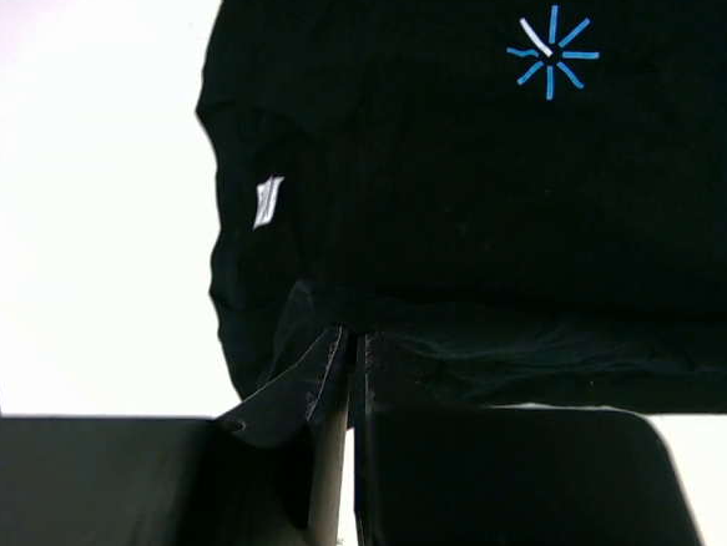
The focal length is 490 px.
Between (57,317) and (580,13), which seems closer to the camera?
(580,13)

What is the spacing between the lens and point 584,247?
0.29 m

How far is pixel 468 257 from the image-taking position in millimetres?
308

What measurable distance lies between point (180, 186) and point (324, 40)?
5.44 inches

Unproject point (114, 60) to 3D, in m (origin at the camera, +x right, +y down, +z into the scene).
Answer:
(-0.168, -0.143, 0.330)

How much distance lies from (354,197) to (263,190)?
0.06m

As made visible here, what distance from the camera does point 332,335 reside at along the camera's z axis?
0.13m

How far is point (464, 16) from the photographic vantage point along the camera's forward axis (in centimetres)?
28.3

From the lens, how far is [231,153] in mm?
328

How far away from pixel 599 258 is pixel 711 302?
0.238 ft

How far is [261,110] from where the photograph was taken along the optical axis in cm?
31.8

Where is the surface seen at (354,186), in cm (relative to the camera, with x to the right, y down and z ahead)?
(-0.6, -5.6, 31.6)

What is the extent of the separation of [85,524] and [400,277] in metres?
0.29

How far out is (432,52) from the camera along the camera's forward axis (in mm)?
290

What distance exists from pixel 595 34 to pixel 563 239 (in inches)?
4.67

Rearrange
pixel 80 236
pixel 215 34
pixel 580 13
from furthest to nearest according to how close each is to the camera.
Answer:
pixel 80 236 → pixel 215 34 → pixel 580 13

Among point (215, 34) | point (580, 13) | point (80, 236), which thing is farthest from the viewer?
point (80, 236)

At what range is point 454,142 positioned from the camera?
29.8 centimetres

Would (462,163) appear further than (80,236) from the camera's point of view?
No

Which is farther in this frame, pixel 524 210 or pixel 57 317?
pixel 57 317

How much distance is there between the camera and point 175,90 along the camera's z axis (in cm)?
32.6

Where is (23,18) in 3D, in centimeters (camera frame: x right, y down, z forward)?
(-23.2, -17.4, 33.4)

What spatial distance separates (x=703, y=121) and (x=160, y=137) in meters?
0.34
